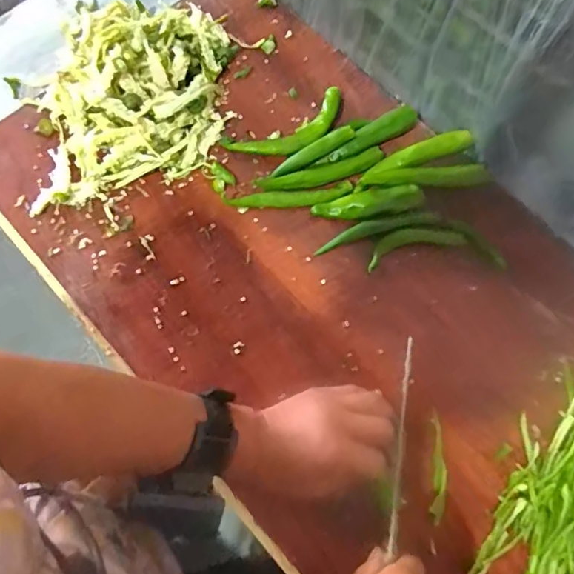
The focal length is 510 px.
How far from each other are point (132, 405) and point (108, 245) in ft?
0.670

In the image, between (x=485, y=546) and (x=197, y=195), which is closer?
(x=485, y=546)

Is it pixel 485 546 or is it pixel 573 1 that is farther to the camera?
pixel 485 546

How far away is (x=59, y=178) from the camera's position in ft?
1.666

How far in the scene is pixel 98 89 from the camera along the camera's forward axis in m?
0.503

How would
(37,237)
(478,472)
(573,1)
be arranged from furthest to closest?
(37,237)
(478,472)
(573,1)

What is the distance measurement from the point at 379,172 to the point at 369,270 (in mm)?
102

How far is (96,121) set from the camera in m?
0.512

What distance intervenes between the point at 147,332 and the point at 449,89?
0.374m

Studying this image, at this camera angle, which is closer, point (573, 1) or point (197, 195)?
point (573, 1)

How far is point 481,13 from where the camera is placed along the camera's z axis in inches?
15.21

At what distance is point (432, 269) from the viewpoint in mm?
502

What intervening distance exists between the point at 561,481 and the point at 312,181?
1.138 feet

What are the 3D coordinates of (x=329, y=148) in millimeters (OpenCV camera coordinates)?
(44, -142, 509)

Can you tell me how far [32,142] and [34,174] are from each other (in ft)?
0.120

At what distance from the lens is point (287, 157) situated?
0.516 m

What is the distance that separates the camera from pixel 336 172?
513mm

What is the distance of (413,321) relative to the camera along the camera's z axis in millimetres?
494

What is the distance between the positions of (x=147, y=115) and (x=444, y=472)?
440 mm

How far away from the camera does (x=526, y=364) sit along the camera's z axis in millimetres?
480

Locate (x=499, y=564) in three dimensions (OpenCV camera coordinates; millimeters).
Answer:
(175, 225, 445)

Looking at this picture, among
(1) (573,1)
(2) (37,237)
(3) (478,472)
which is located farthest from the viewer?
(2) (37,237)

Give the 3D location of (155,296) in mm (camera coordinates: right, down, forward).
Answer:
(-124, 7, 494)
